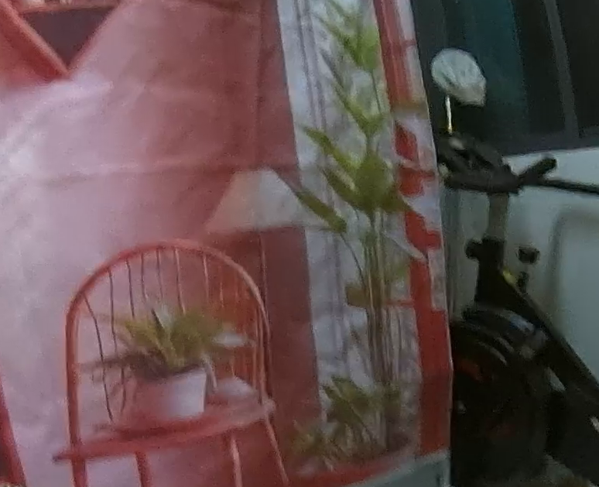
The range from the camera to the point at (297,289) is 1.2 meters.
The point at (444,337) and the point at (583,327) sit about 0.4 meters from each other.
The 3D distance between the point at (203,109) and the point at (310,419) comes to 0.7 meters.
